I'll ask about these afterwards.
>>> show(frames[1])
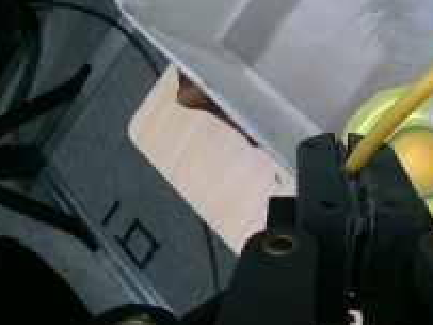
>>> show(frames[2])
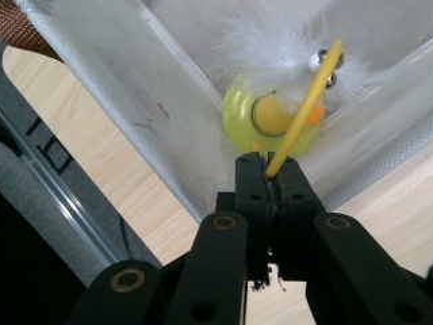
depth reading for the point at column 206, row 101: 0.29 metres
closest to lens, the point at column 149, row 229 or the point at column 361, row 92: the point at column 361, row 92
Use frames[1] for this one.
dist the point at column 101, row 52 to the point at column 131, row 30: 0.13 metres
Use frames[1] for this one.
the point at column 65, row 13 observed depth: 1.65 metres
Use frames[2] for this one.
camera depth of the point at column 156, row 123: 0.15 metres
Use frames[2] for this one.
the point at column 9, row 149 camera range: 1.22 metres
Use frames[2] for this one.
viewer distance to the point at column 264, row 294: 0.34 metres
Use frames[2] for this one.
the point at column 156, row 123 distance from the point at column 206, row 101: 0.15 metres
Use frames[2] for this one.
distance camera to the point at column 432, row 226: 0.27 metres
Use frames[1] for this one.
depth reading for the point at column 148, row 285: 1.48 metres
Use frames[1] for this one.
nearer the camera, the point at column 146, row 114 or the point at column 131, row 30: the point at column 146, row 114
